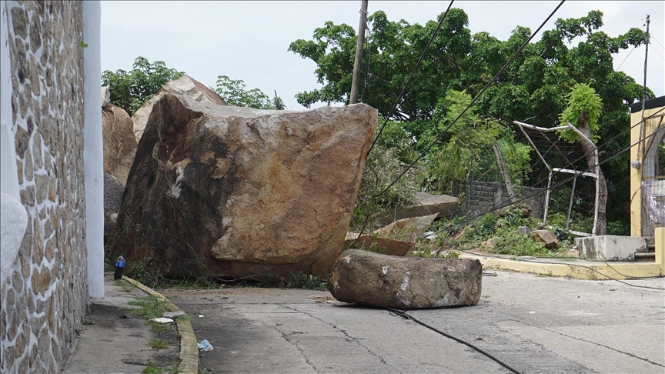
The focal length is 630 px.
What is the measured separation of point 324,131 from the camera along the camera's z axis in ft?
29.9

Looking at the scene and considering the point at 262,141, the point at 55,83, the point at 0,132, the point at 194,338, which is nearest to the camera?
the point at 0,132

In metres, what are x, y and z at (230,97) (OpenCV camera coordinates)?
(-3.03, -2.66, 18.73)

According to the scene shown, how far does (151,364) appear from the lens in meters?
4.00

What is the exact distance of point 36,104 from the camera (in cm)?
308

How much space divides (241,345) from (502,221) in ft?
47.8

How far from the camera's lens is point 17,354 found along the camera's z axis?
2.66m

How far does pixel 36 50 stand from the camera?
121 inches

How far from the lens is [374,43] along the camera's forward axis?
24938mm

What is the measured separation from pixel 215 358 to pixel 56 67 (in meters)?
2.32

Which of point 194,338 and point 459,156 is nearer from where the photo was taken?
point 194,338

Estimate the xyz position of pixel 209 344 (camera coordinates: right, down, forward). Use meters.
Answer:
(-0.99, 1.27, 5.09)

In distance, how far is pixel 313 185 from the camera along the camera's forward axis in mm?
9141

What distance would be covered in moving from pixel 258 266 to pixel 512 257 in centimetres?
750

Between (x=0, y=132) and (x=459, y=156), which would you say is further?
(x=459, y=156)

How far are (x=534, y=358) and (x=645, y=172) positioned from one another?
530 inches

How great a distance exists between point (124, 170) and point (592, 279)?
30.1 feet

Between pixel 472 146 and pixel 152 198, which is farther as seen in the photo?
pixel 472 146

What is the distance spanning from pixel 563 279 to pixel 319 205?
16.7 feet

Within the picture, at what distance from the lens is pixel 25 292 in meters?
2.82

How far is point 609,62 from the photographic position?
2188cm

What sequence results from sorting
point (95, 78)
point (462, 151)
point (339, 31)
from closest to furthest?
point (95, 78), point (462, 151), point (339, 31)

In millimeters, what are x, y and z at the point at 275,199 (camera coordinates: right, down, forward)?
(-814, 183, 9086)
